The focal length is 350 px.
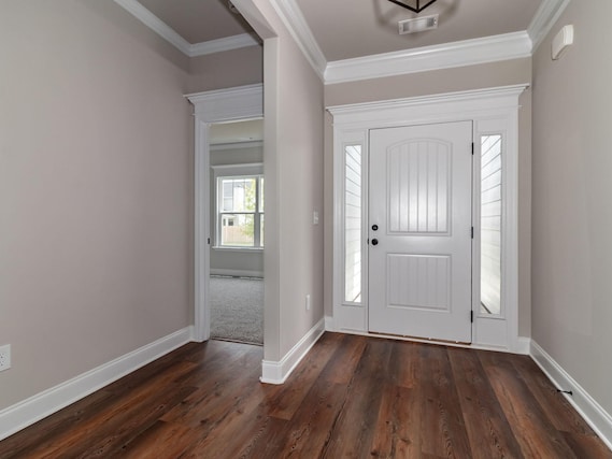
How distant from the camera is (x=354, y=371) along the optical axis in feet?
8.56

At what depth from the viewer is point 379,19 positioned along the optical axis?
8.92 feet

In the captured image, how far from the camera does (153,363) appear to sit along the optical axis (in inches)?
106

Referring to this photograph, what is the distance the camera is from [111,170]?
7.80 ft

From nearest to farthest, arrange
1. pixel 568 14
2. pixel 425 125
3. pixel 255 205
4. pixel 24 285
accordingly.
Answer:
pixel 24 285 < pixel 568 14 < pixel 425 125 < pixel 255 205

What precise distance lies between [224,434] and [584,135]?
260 centimetres

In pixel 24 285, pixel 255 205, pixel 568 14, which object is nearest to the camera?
pixel 24 285

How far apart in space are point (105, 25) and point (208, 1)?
2.39ft

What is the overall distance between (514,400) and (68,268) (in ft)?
9.34

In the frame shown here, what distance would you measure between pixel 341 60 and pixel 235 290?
3.73 metres

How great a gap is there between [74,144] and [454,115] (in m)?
2.98

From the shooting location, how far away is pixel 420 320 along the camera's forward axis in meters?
3.30

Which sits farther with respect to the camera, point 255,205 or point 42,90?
point 255,205

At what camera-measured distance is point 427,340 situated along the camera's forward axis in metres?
3.27

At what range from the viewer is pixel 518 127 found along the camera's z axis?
9.95 feet

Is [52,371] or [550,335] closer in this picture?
[52,371]

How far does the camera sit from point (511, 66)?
3.06 meters

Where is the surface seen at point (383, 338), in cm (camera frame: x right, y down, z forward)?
(73, 103, 336)

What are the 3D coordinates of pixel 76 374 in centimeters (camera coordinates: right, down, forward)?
(-141, 90, 211)

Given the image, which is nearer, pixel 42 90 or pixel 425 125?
pixel 42 90

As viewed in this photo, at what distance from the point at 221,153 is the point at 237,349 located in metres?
5.14

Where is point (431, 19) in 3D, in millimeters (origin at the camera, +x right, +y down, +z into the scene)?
(801, -1341, 2282)

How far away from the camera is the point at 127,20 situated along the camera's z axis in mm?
2500
